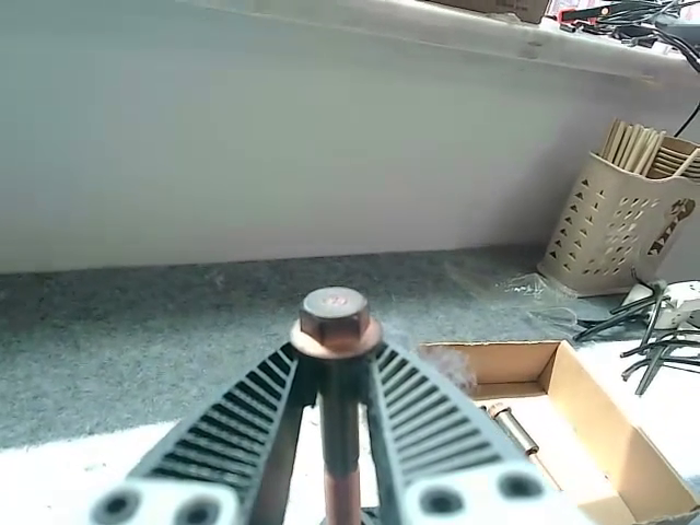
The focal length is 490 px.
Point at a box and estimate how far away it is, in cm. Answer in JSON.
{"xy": [606, 465], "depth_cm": 37.4}
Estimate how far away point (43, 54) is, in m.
0.360
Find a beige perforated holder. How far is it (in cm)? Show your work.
Pixel: (620, 223)
Opposite edges: (590, 295), (643, 177)
Size in pixels = sqrt((643 - 590)^2 + (295 - 177)^2) = 129 px
True size ≈ 15.2 cm
Distance = focal length * true size / size in pixels = 490 * 15.2 / 129 = 57.7 cm
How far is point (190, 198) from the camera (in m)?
0.464
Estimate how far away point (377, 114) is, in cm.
49.2
